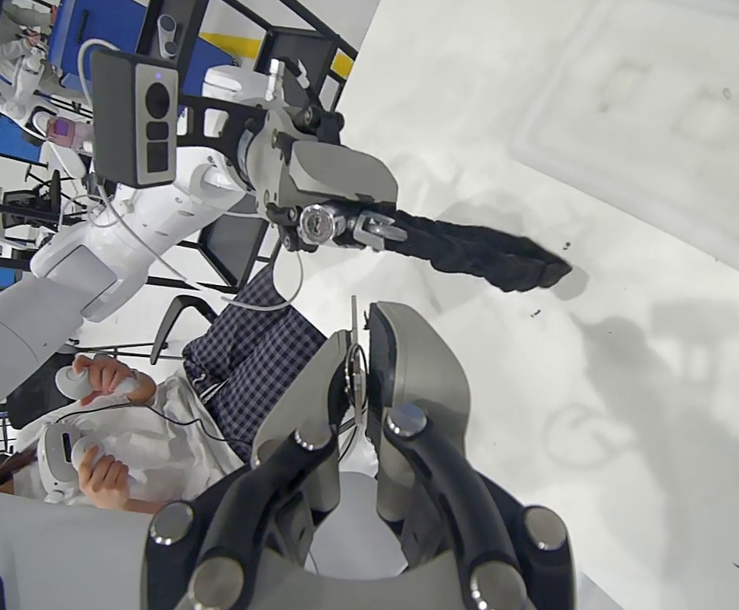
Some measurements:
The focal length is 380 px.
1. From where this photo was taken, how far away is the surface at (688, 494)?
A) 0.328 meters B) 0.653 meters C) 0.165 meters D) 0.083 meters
A
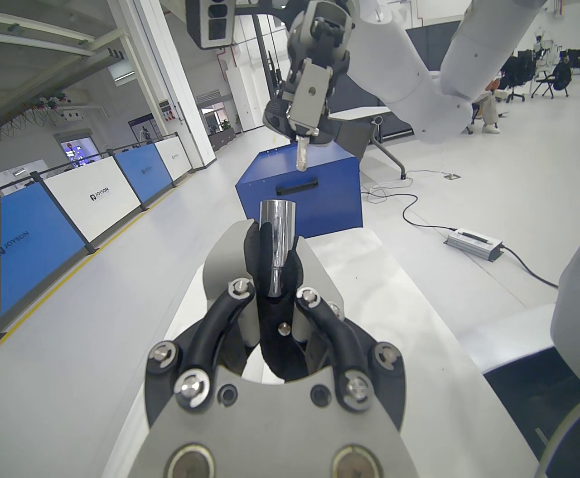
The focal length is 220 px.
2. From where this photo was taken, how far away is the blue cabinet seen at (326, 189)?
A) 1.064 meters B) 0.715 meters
B
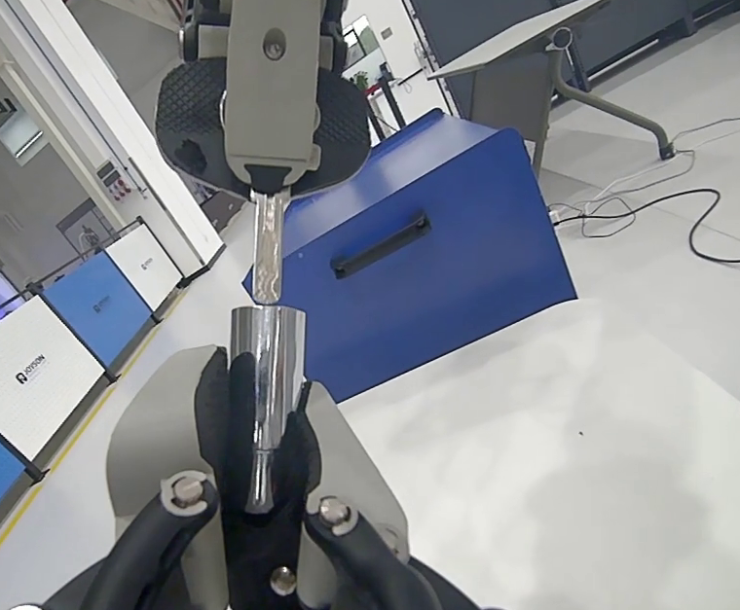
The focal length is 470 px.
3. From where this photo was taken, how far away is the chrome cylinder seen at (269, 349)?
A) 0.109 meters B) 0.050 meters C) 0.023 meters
A
